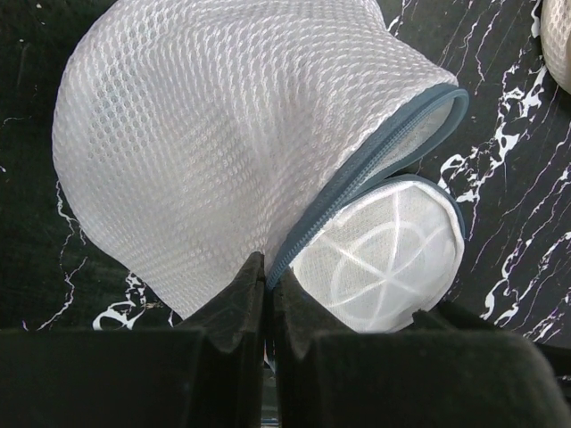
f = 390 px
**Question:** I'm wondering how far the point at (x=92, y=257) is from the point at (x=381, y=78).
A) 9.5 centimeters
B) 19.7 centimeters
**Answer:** B)

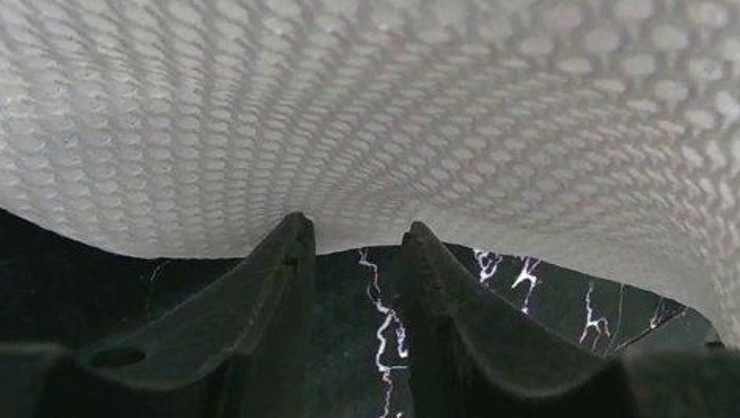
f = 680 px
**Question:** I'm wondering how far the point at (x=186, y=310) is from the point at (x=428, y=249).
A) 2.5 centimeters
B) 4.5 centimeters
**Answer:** B)

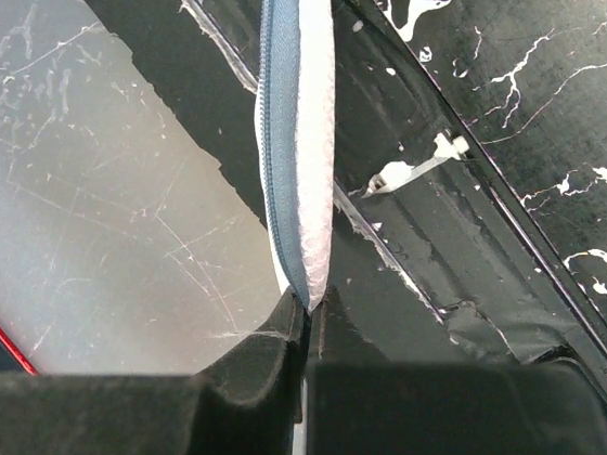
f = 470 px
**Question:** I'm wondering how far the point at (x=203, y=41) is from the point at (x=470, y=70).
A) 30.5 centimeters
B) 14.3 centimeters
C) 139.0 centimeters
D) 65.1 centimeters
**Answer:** B)

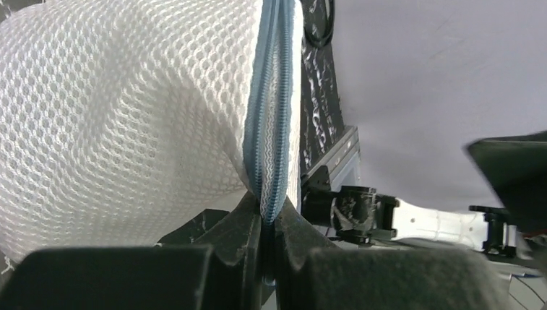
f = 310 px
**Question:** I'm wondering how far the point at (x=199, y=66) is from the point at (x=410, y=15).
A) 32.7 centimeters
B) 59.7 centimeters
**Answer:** B)

